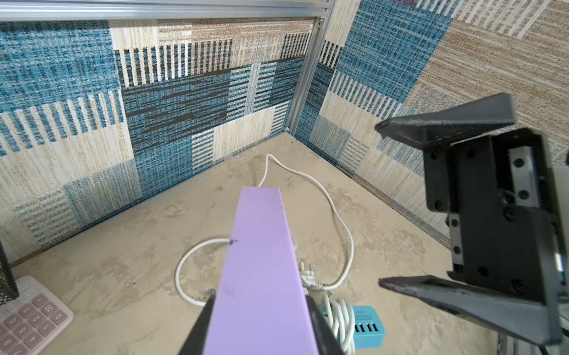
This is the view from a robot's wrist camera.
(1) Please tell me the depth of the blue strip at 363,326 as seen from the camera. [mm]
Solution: 431 millimetres.
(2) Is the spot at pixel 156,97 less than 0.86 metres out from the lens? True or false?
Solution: True.
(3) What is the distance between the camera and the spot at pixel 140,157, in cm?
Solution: 46.3 centimetres.
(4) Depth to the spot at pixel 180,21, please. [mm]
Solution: 386 millimetres.
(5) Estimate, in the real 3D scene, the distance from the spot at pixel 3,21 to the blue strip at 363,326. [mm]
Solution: 624 millimetres.
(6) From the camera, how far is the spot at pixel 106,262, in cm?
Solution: 41.3 centimetres.
